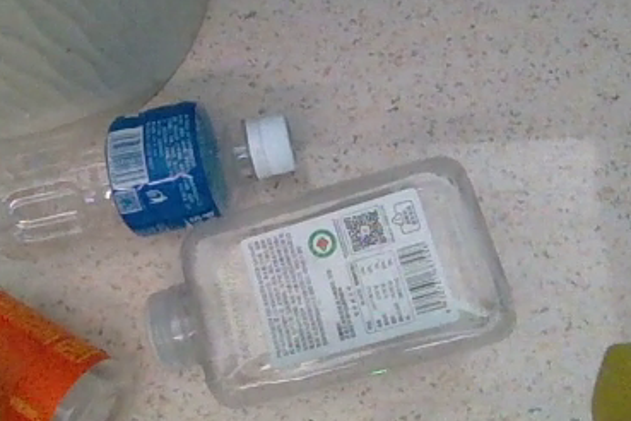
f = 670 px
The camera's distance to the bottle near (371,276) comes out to 29.5 cm.
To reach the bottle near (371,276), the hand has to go right.
